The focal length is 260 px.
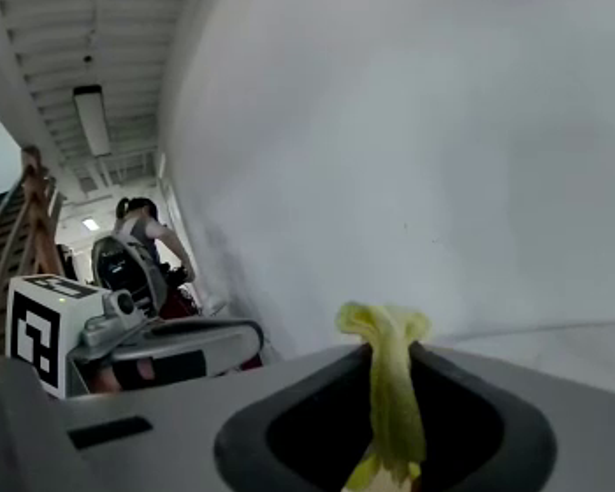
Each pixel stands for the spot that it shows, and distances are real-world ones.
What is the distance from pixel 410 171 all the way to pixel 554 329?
1.248ft

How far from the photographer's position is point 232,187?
49.07 inches

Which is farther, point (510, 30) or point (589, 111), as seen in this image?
point (510, 30)

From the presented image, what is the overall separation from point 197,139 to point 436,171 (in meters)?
1.53

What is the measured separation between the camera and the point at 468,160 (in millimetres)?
353

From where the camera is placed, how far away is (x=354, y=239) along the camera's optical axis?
661 mm

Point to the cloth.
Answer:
(389, 399)

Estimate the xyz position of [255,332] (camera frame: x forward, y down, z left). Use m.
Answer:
(0.207, 0.065, 0.040)

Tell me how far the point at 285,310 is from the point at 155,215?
1016 mm

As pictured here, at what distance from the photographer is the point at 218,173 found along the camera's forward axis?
1.37 metres

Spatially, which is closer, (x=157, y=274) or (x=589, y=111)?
(x=589, y=111)

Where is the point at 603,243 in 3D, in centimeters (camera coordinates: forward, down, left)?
(21.7, 1.2, -39.3)

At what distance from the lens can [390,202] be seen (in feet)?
1.71

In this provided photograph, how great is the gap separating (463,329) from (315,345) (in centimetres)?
73.1

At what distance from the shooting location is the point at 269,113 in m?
0.80

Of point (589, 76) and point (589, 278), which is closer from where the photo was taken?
point (589, 76)

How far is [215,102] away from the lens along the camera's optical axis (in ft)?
3.81

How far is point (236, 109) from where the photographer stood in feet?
3.26
